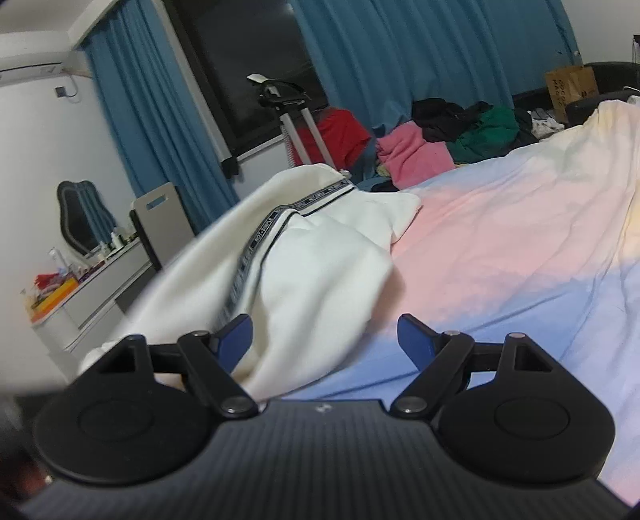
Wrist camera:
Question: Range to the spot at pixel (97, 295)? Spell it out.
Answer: Four feet.

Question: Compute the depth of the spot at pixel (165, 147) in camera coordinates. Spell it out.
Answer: Six feet.

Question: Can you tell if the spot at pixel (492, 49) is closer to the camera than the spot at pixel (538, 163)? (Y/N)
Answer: N.

